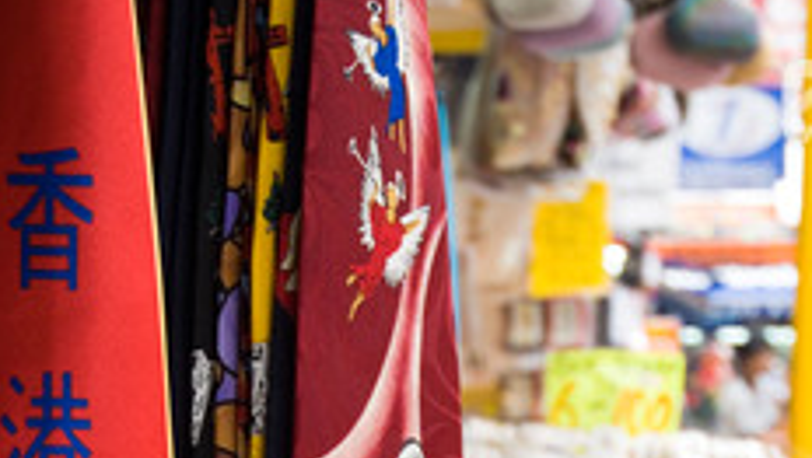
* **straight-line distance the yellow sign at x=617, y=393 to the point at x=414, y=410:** 1.6m
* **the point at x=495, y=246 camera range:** 4.0m
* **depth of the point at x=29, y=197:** 2.0m
